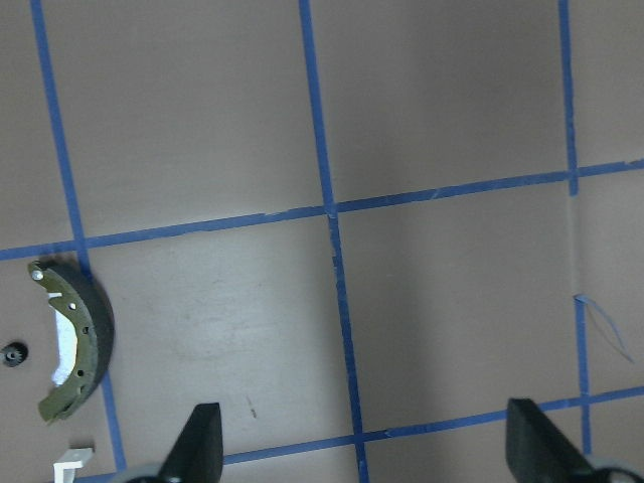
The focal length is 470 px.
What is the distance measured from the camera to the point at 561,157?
0.46 m

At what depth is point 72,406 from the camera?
440mm

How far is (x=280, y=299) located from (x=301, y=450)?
161 mm

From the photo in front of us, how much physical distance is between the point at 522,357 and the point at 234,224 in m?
0.32

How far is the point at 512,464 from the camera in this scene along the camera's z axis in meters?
0.14

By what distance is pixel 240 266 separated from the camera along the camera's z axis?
45.7 cm

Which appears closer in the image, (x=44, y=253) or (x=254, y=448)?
(x=44, y=253)

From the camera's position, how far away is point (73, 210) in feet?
1.46

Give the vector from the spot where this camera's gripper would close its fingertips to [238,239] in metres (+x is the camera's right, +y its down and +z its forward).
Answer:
(-0.096, -0.061, 0.294)

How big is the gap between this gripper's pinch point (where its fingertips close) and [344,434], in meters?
0.35

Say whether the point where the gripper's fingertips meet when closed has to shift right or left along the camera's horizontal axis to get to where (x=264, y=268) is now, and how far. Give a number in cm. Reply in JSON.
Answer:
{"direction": "left", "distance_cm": 7.2}

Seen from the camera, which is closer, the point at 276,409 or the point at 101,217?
the point at 101,217

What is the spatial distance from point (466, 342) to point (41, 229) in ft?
1.42

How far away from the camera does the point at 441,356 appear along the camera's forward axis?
1.570 feet

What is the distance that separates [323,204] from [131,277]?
0.654 feet

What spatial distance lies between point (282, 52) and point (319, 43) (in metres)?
0.04

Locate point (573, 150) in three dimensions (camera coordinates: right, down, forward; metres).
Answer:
(0.246, -0.092, 0.461)

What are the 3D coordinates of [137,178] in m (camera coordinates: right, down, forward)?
(-0.178, -0.062, 0.443)

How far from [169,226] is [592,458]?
50.6 cm

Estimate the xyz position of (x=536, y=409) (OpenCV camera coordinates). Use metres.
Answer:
(0.062, 0.048, 0.136)

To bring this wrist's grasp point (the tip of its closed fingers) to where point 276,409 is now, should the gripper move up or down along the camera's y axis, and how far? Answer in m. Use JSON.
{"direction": "down", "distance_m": 0.111}

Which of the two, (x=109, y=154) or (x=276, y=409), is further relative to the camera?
(x=276, y=409)

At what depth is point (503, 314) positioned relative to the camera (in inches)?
18.77

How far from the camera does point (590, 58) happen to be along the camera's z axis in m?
0.45

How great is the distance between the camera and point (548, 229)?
469mm
